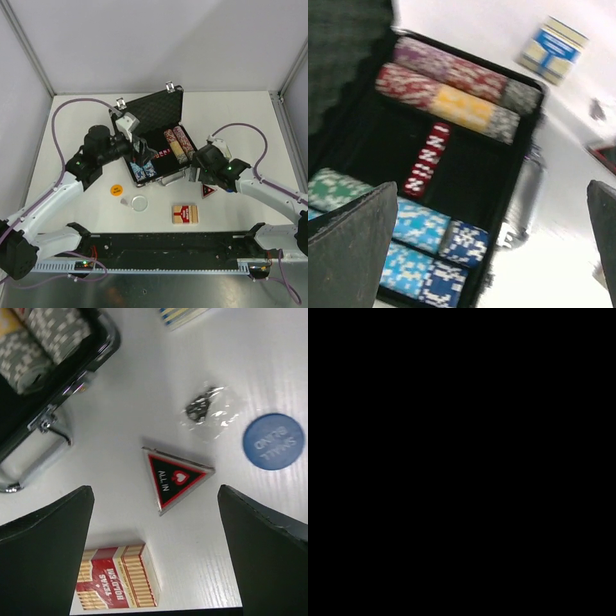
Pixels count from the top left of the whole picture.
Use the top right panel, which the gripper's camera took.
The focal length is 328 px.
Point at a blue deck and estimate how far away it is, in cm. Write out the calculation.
Location: (553, 49)
Opposite edges: (532, 37), (573, 62)
Span in the image = sqrt((573 - 532)^2 + (62 - 37)^2) = 48 px
Physical span: about 6.8 cm
Depth = focal length * physical span / span in the image = 328 * 6.8 / 48 = 46.5 cm
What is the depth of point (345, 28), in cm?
32.2
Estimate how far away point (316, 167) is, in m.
0.33
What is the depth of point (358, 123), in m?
0.36
